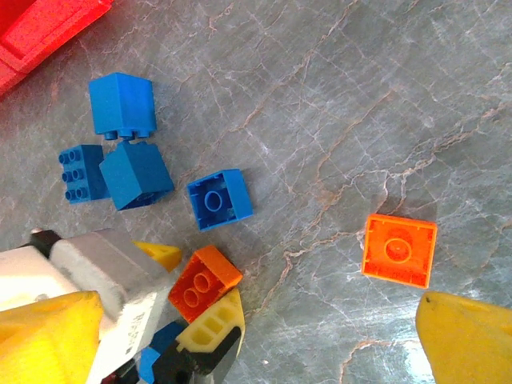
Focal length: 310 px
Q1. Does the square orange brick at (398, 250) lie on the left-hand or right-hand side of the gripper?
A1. right

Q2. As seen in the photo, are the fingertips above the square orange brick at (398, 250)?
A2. no

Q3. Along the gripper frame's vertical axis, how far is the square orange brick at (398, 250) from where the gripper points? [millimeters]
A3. down by 24 mm

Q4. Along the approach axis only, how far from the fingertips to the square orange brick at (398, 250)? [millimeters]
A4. around 60 mm

